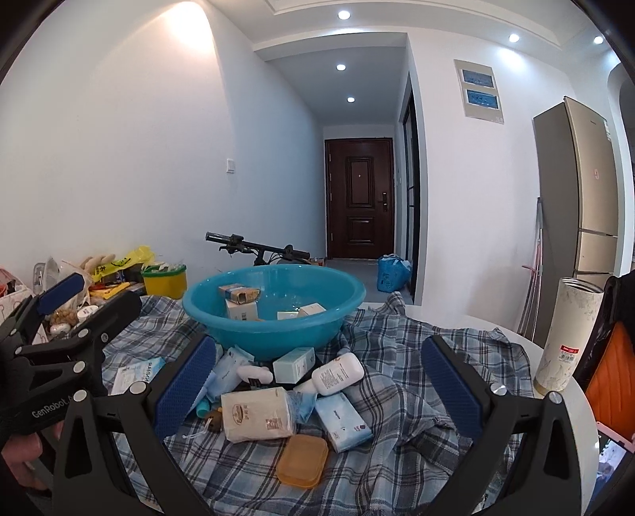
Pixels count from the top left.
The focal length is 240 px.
Q1. Would you say pixel (301, 266) or pixel (488, 258) is farther from the camera?
A1. Pixel (488, 258).

Q2. I want to know how far pixel (518, 219) is from pixel (464, 289). Roughly is fine. Say it as you would aloud.
A2. Sixty-seven centimetres.

Q3. Which object has the greater depth, pixel (495, 264) or pixel (385, 431)?
A3. Pixel (495, 264).

Q4. Compute the depth of pixel (336, 213) in camera coordinates. Roughly is fine. Say it as you would aloud.
A4. Four hundred thirty centimetres.

